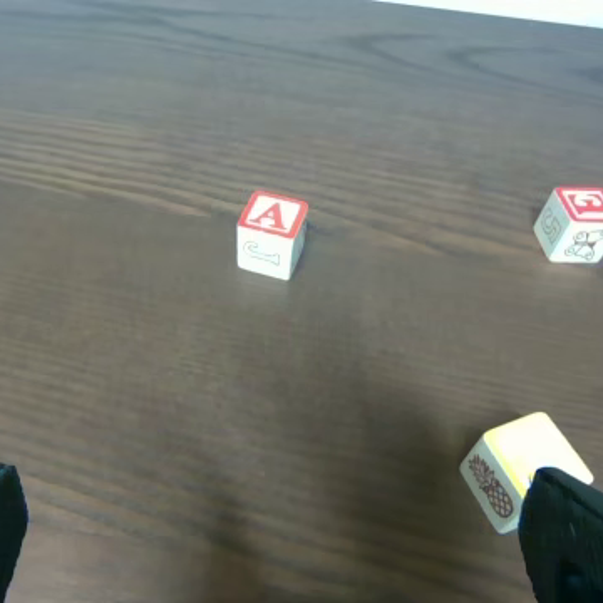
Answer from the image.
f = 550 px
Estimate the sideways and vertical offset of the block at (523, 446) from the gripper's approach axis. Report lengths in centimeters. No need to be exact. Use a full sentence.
The gripper should go 9 centimeters to the right and 6 centimeters down.
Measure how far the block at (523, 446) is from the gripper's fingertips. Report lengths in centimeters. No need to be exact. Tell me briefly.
The block at (523, 446) sits 14 centimeters from the gripper's fingertips.
